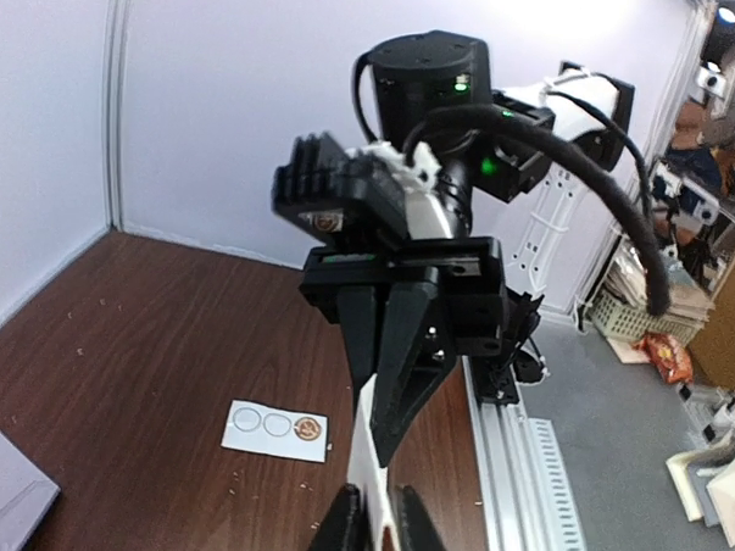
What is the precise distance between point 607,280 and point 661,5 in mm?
565

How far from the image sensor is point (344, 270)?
19.8cm

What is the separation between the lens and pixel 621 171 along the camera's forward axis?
65.3 cm

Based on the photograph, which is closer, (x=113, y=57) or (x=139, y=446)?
(x=139, y=446)

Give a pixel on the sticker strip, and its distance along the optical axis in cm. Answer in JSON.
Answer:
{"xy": [276, 426], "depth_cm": 44.3}

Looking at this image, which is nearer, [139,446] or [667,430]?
[139,446]

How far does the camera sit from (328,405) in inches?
19.44

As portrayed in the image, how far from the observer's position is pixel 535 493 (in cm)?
42.4

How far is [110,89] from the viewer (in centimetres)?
63.0

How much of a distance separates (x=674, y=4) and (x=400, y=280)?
797 mm

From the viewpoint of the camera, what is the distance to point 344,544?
0.065 m

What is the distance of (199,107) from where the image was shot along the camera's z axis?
66.9 cm

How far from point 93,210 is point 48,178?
0.163m

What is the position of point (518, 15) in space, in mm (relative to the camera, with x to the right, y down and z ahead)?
(246, -431, 554)

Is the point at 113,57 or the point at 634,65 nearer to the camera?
the point at 634,65

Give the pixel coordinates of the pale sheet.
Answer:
(4, 497)

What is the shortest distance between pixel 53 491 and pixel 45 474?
0.089 feet

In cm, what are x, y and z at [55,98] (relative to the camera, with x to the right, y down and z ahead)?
(-51.3, -29.6, 50.1)

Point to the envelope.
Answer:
(369,473)

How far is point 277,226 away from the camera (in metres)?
0.779
